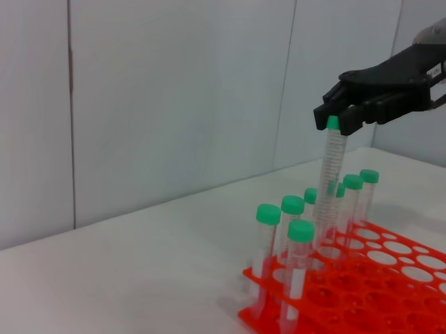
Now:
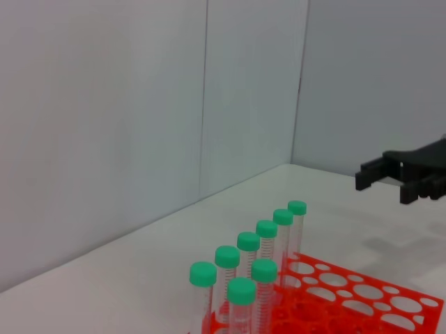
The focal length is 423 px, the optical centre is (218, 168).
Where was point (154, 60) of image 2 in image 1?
[244, 29]
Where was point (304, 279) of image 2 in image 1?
[367, 243]
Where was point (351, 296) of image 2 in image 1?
[413, 263]
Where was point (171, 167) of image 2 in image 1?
[249, 134]
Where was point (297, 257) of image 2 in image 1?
[364, 225]
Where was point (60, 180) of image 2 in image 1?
[150, 132]
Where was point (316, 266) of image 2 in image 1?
[382, 234]
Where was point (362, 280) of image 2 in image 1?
[427, 251]
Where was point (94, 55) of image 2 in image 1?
[190, 19]
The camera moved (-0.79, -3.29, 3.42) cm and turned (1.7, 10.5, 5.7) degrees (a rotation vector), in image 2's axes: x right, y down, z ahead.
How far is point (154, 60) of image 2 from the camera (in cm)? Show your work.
Same point in image 1: (244, 29)
Lens distortion: small
With the camera's turn undone = (244, 29) rotated by (-1.7, -10.5, -5.7) degrees = (153, 44)
Parallax in y = 44 - 60 = -16 px
Pixels from centre = 44 - 168 = -124 px
Depth = (focal length * move down - pixels from centre * move ahead) / parallax = (423 * (-3.29) - (-124) * 3.42) / (-16) = (-1391.67 - (-424.08)) / (-16) = -967.59 / (-16) = 60.5 cm
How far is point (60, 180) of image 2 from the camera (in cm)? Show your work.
Same point in image 1: (150, 132)
Lens distortion: small
With the camera's turn undone = (150, 132) rotated by (-1.7, -10.5, -5.7) degrees = (65, 154)
Parallax in y = 154 - 180 = -26 px
Pixels from centre = 154 - 168 = -14 px
Depth = (focal length * move down - pixels from centre * move ahead) / parallax = (423 * (-3.29) - (-14) * 3.42) / (-26) = (-1391.67 - (-47.88)) / (-26) = -1343.79 / (-26) = 51.7 cm
